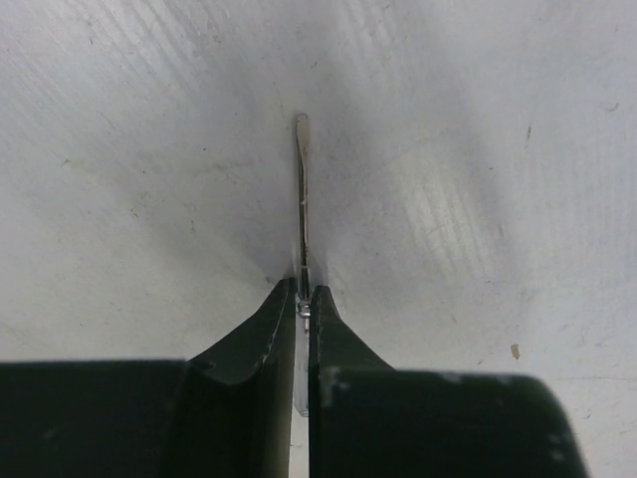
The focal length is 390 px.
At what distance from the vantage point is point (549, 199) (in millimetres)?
132

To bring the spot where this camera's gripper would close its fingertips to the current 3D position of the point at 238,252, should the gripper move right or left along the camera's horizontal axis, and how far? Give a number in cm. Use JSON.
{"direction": "left", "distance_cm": 2.2}

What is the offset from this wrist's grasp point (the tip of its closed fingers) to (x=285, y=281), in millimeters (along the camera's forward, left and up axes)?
(-9, 6, 4)

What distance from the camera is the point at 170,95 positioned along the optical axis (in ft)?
0.344

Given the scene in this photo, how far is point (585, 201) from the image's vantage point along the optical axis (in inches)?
5.27

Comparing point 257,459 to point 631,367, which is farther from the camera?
point 631,367

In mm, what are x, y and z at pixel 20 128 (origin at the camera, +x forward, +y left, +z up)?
(108, 83, 32)

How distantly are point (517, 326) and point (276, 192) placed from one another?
12.3cm

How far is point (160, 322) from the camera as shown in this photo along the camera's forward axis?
0.515ft

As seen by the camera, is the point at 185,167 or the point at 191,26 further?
the point at 185,167

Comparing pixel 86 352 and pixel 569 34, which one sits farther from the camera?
pixel 86 352

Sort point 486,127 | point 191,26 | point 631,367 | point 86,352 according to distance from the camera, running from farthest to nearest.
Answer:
1. point 631,367
2. point 86,352
3. point 486,127
4. point 191,26

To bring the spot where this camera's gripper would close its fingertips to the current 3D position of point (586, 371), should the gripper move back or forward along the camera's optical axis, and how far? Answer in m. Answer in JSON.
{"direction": "forward", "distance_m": 0.048}

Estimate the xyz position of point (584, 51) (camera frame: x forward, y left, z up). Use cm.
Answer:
(10.4, -7.2, 5.2)

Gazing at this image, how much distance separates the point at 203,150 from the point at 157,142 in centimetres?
1.3

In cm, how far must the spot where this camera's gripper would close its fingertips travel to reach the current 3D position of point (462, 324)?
7.3

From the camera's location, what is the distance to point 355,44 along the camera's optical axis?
0.100 meters

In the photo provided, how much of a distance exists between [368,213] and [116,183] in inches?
3.16

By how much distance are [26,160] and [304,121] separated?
0.082m

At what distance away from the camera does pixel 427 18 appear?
97 millimetres

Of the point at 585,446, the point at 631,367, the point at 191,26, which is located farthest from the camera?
the point at 585,446

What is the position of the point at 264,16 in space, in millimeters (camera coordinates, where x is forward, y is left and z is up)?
(95, 13, 56)

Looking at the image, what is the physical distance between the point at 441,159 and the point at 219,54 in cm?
7.1

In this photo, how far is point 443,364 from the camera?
7.30 inches

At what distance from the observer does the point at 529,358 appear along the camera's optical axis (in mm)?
186

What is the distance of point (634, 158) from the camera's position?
0.410 ft

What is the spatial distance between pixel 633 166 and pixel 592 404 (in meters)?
0.156
